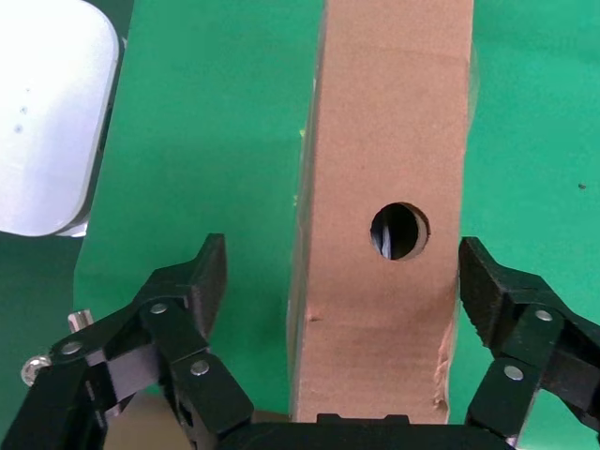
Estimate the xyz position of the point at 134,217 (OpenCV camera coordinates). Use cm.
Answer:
(-15.1, -0.7, 38.1)

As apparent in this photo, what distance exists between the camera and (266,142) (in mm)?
376

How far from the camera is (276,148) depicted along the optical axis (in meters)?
0.375

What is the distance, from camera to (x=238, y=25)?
38.4 centimetres

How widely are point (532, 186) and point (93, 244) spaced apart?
1.341ft

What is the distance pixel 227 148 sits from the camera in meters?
0.378

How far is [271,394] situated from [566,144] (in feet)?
1.158

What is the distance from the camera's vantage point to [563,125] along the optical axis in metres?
0.370

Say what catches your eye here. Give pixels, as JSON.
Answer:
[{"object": "cardboard box", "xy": [385, 234]}]

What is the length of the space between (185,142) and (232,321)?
16.9cm

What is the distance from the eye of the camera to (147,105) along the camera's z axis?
1.265ft

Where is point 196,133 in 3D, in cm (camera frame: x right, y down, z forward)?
(-9.5, -8.4, 38.1)

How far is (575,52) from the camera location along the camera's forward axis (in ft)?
1.224

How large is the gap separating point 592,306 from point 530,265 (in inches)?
2.66

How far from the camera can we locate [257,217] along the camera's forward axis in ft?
1.226
